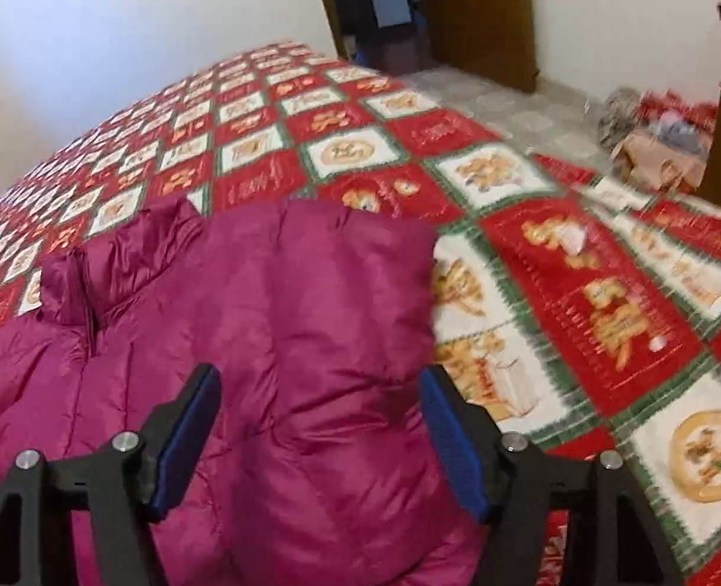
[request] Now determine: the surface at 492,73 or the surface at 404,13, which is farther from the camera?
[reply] the surface at 404,13
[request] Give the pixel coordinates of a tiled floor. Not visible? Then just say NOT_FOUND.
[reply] 522,104
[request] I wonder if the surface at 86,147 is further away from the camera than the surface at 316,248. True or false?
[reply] true
